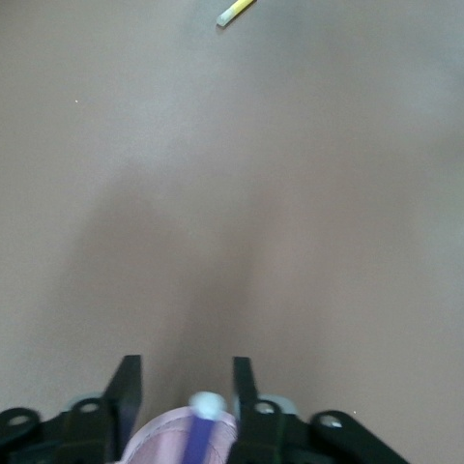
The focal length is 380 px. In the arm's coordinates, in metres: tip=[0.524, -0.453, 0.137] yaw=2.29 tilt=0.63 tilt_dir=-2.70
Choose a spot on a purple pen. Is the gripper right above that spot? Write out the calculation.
Purple pen: at (205, 430)
Spot straight below the gripper: (161, 408)
Error right in the picture ≈ 0.022 m
Error up in the picture ≈ -0.019 m
Picture right, in the arm's axes = (cos(yaw), sin(yaw)) = (cos(2.29), sin(2.29)) = (-0.659, 0.752)
Picture up, in the arm's axes = (-sin(yaw), cos(yaw)) = (-0.752, -0.659)
Move = error right * picture right + error up * picture up = 0.022 * (-0.659, 0.752) + (-0.019) * (-0.752, -0.659) = (0.000, 0.029) m
New position = tip + move = (0.524, -0.453) + (0.000, 0.029) = (0.524, -0.424) m
Length of the move = sqrt(0.000^2 + 0.029^2) = 0.029 m
Lined up (within 0.02 m)? 0.029 >= 0.02, so no
